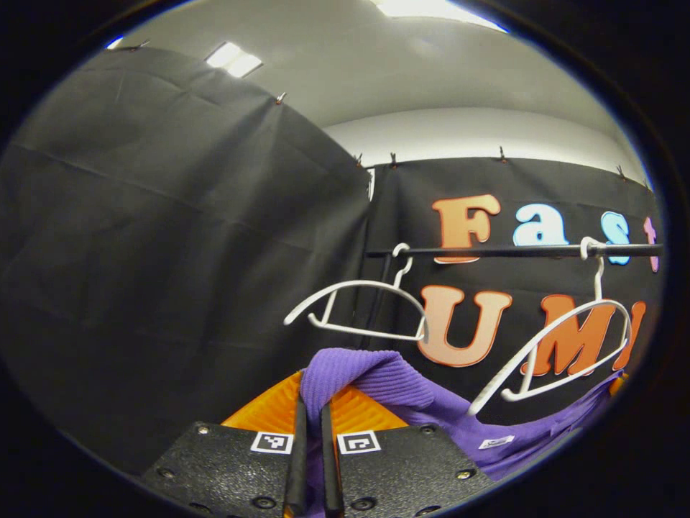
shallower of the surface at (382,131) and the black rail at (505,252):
the black rail at (505,252)
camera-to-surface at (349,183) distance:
101.5 cm
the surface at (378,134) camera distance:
207.5 cm
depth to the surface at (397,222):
98.2 cm
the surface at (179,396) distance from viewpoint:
35.5 cm
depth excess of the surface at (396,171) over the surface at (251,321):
51.7 cm
